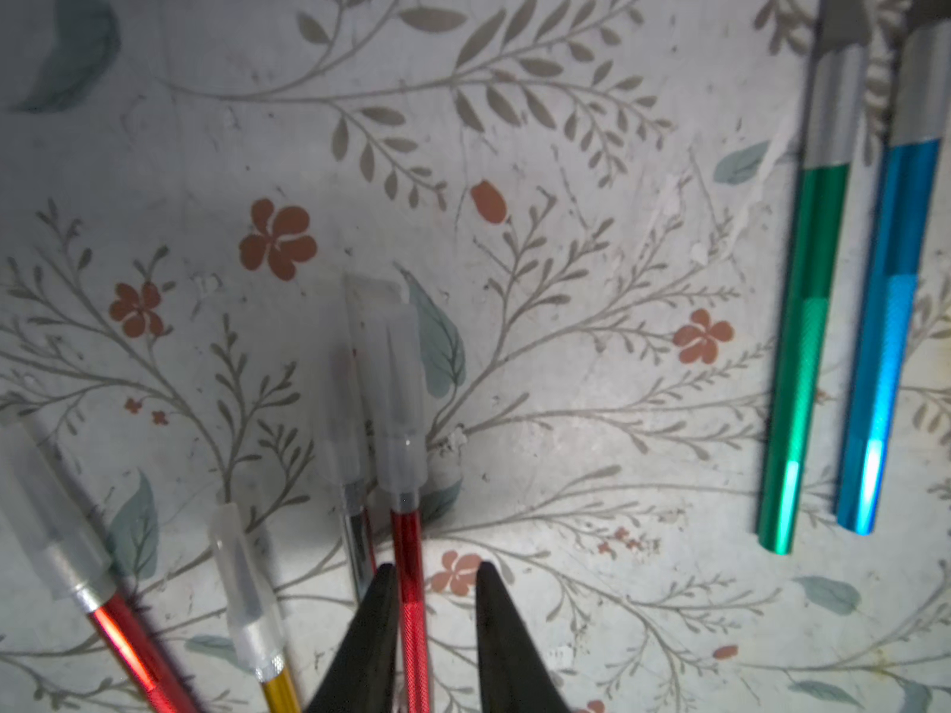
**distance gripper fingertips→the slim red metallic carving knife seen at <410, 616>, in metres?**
0.021

